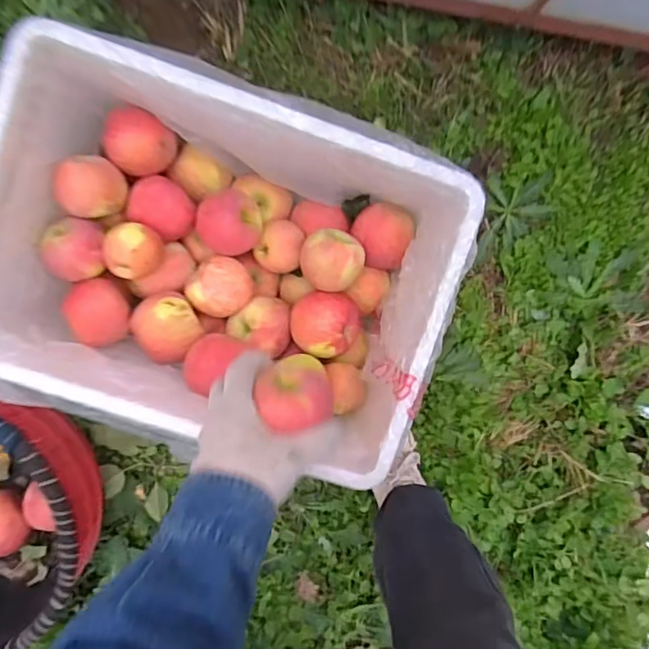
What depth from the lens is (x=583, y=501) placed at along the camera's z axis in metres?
0.84

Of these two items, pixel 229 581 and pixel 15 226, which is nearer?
pixel 229 581

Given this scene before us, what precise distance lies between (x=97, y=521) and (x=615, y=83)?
38.39 inches

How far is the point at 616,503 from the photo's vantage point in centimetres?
83.9

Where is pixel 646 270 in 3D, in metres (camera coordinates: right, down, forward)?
(0.516, -0.086, 0.849)

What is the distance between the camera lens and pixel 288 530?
2.774 feet

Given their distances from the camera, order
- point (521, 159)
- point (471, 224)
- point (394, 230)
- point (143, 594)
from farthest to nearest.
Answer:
point (521, 159), point (394, 230), point (471, 224), point (143, 594)

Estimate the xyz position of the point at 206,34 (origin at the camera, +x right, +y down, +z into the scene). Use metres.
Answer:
(-0.173, -0.424, 0.775)

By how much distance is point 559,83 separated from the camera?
0.78m

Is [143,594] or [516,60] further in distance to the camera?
[516,60]

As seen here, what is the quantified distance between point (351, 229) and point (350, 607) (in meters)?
0.61

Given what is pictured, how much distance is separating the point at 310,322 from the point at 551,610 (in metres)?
0.61

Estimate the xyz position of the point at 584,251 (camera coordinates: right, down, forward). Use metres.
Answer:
(0.408, -0.114, 0.832)

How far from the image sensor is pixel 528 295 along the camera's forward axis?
0.83 m

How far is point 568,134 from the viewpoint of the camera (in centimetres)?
80.5

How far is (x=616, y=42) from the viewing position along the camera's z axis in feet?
2.48

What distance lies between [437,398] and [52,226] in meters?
0.59

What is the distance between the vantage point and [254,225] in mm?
680

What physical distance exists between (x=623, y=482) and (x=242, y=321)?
64.7 centimetres

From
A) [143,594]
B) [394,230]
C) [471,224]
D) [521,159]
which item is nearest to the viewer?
[143,594]

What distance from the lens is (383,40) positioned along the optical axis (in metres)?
0.77

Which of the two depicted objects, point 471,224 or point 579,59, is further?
point 579,59

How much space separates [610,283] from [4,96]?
2.769 feet
